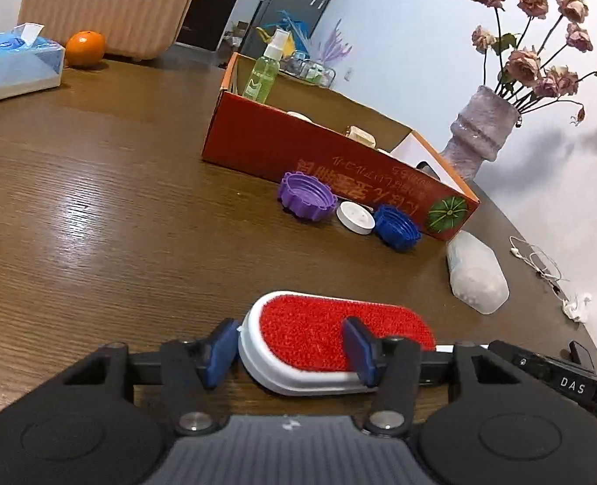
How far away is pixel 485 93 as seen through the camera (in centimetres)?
57.7

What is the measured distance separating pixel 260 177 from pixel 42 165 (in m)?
0.193

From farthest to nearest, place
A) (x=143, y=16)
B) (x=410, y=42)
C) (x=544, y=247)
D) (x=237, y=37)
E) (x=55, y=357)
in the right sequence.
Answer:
(x=237, y=37)
(x=410, y=42)
(x=544, y=247)
(x=143, y=16)
(x=55, y=357)

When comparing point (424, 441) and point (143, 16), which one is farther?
point (143, 16)

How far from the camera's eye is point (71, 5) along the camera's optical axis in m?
0.303

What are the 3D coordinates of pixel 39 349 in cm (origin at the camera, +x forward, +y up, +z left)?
(10.8, -4.9, 11.7)

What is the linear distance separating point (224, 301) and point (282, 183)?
4.94 inches

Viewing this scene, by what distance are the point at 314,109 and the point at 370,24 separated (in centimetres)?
164.4

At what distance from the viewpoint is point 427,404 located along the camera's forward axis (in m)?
0.181

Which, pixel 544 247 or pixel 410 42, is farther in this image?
pixel 410 42

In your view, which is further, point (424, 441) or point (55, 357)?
point (55, 357)

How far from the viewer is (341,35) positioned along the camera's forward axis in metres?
1.944

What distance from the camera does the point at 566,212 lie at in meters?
0.574

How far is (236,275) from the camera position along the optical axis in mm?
199

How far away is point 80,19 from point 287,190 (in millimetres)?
441

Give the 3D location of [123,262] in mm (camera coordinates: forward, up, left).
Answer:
(167, -11, 99)

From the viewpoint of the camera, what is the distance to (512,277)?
1.402 ft

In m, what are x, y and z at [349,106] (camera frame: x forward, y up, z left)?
(0.472, 0.210, -0.079)

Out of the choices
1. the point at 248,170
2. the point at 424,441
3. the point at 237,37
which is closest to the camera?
the point at 424,441

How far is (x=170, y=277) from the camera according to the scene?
175 millimetres

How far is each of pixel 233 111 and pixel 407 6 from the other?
1.651m

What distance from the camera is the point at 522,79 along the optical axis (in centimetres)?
42.5

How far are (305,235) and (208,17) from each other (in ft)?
14.797
